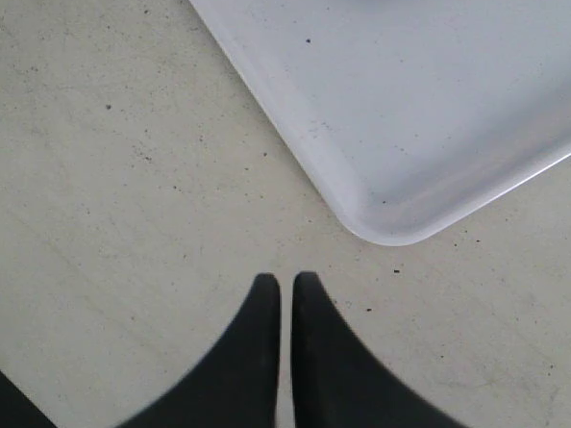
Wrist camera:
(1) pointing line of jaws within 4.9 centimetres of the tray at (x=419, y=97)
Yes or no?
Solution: no
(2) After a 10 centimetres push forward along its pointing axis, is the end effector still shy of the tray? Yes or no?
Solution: yes
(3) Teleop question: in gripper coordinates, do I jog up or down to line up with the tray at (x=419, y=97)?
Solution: up
